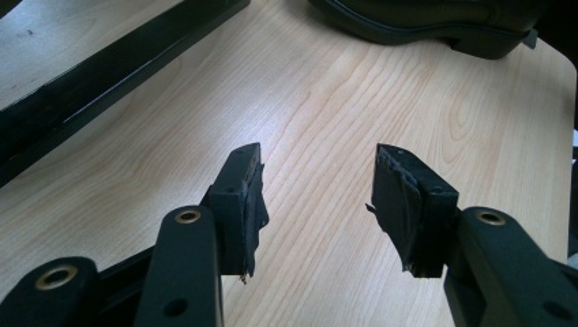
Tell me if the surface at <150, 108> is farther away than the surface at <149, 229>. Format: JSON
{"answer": true}
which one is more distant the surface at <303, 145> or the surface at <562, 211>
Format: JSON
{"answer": "surface at <562, 211>"}
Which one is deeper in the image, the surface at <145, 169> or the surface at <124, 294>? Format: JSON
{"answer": "surface at <145, 169>"}
